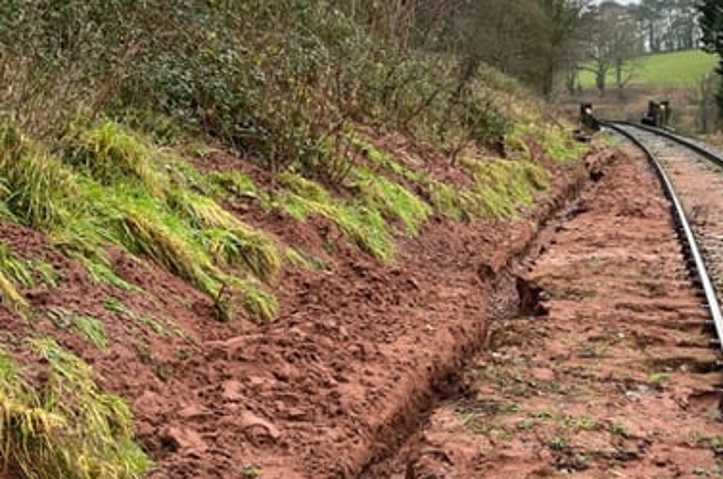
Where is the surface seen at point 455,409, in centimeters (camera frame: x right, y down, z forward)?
(54, 99, 564)

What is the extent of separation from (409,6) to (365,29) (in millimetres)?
1621

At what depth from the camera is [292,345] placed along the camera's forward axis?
5.85 metres

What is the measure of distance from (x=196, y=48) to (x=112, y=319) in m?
4.37

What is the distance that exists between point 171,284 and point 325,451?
151 centimetres

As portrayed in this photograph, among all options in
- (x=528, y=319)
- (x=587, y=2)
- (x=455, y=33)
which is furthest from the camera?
(x=587, y=2)

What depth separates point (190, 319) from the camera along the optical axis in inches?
223

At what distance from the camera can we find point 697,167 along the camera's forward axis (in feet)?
72.2

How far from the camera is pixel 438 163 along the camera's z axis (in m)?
12.2

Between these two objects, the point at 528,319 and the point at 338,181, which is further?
the point at 338,181

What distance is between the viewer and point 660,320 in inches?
280

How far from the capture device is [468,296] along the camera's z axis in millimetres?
8324

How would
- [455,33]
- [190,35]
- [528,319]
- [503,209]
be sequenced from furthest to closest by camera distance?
[455,33] → [503,209] → [190,35] → [528,319]

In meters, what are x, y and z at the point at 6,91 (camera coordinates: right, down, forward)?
(-2.07, -0.86, 6.23)

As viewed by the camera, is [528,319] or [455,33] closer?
[528,319]

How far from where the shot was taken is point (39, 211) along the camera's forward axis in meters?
5.61

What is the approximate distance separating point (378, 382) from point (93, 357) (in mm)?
1743

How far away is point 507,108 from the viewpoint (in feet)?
72.9

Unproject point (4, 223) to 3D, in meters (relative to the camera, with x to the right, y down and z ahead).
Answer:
(-1.81, -0.07, 5.36)

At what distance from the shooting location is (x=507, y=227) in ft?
38.6

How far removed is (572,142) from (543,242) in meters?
15.4

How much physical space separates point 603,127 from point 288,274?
3703 cm

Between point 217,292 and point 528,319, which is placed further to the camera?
point 528,319
